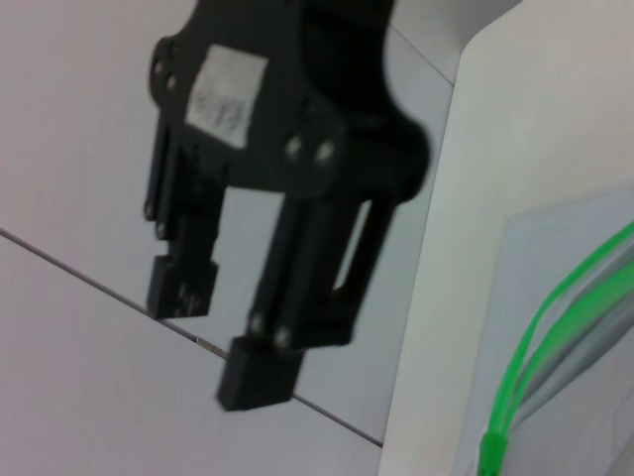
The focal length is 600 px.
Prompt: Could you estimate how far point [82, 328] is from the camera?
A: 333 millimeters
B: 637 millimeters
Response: A

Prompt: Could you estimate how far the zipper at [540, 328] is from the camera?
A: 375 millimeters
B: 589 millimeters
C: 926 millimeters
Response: A

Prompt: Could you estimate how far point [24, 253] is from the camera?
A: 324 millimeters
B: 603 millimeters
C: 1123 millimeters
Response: A

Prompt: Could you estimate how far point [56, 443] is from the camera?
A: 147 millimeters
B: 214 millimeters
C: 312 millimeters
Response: C

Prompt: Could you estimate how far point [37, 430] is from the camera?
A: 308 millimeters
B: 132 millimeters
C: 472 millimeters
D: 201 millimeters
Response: A

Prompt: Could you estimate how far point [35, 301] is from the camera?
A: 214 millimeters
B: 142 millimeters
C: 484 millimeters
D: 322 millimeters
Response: D

